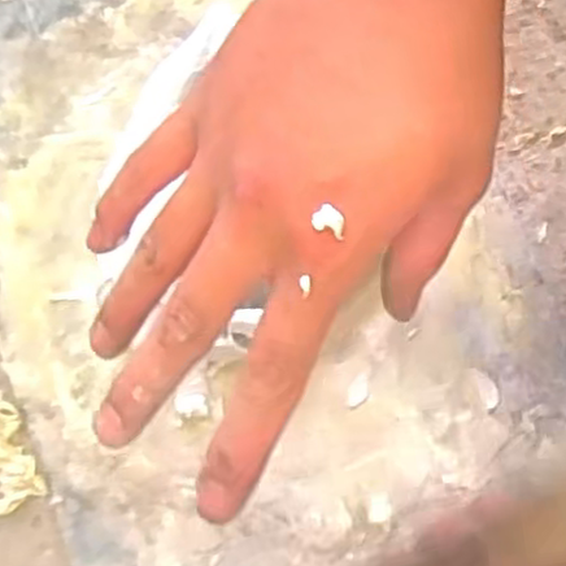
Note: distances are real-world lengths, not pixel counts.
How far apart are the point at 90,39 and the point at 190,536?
1.037ft

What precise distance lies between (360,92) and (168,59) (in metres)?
0.35

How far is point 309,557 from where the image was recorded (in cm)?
55.1

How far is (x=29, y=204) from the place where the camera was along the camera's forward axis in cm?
56.9

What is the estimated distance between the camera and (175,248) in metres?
0.29

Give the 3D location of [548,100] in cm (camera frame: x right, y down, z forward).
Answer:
(17.8, -12.2, 56.0)

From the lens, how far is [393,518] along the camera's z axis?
54.5 cm

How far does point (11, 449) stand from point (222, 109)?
14.63 inches

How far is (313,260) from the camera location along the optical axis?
0.831 ft

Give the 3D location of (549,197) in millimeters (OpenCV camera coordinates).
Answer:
(175, -56, 556)

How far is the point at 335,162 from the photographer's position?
0.796 ft

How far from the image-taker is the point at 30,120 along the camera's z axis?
0.57 m

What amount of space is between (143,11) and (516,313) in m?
0.31

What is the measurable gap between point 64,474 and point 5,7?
0.30m

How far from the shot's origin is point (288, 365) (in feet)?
0.87

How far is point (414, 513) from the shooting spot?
54.4 centimetres

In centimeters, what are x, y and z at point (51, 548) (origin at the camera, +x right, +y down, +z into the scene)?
(-13.6, 15.6, 57.2)
